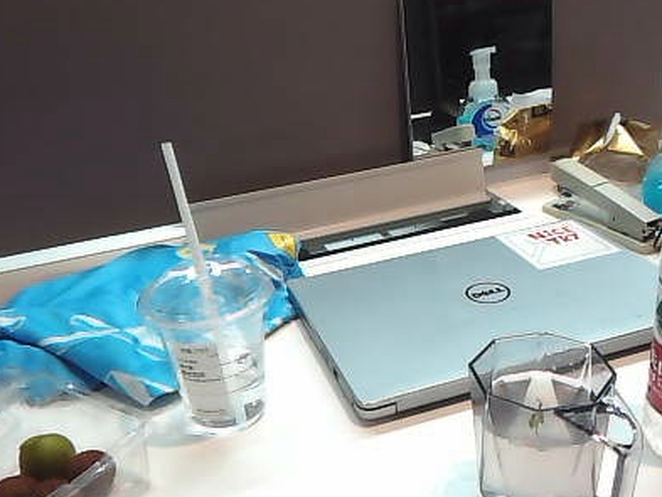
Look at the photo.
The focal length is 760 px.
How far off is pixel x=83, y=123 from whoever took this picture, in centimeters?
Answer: 84.1 cm.
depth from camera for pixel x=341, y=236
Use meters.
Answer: 0.896 m.
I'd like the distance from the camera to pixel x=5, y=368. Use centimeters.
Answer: 63.3 cm.
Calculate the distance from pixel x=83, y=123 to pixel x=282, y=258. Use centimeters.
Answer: 27.0 cm.
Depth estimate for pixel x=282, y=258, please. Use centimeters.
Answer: 76.0 cm.
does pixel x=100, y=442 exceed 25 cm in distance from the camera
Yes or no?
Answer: Yes.
